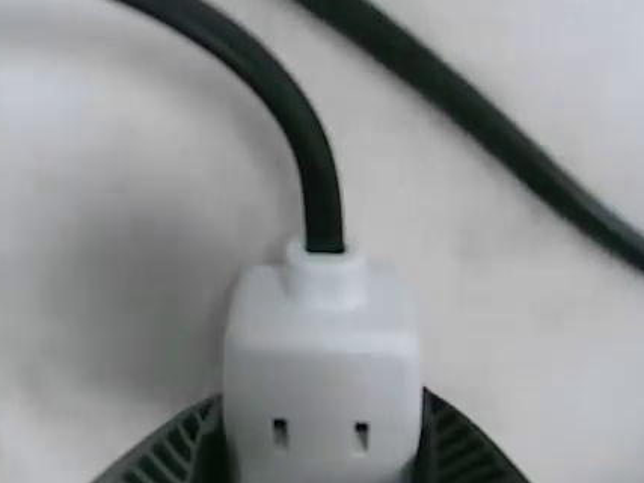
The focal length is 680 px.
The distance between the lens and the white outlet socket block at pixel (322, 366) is 9.8 centimeters.
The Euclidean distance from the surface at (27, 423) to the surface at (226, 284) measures 5.2 centimeters.
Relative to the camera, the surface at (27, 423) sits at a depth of 12.4 centimeters.
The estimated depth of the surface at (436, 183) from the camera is 9.5 centimeters.
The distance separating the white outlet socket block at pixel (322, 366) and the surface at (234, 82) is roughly 4.1 centimeters.
